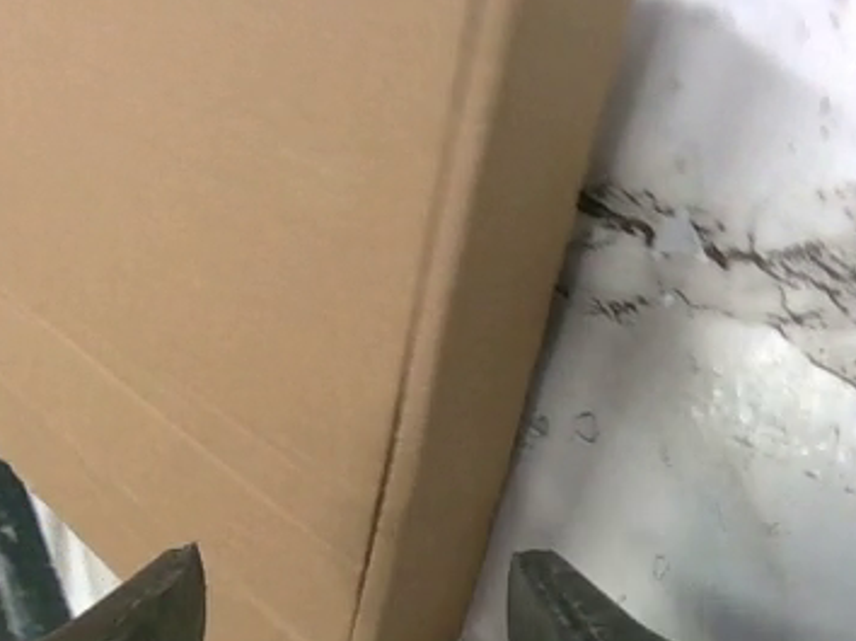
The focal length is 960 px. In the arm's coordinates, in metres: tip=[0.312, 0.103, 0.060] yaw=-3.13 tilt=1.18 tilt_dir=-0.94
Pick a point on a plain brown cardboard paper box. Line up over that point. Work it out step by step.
Plain brown cardboard paper box: at (257, 141)
Going straight down, the gripper lands at: (568, 541)
Error right in the image ≈ -0.023 m
Error up in the image ≈ 0.071 m
Image right, in the arm's axes = (cos(yaw), sin(yaw)) = (cos(-3.13), sin(-3.13)) = (-1.000, -0.012)
Image up, in the arm's axes = (-sin(yaw), cos(yaw)) = (0.012, -1.000)
Move = error right × image right + error up × image up = -0.023 × (-1.000, -0.012) + 0.071 × (0.012, -1.000) = (0.024, -0.071) m
Goal = tip + move = (0.312, 0.103) + (0.024, -0.071) = (0.336, 0.032) m
Length of the move = √(0.024² + (-0.071)²) = 0.075 m
Lined up already (within 0.02 m)? 0.075 ≥ 0.02, so no
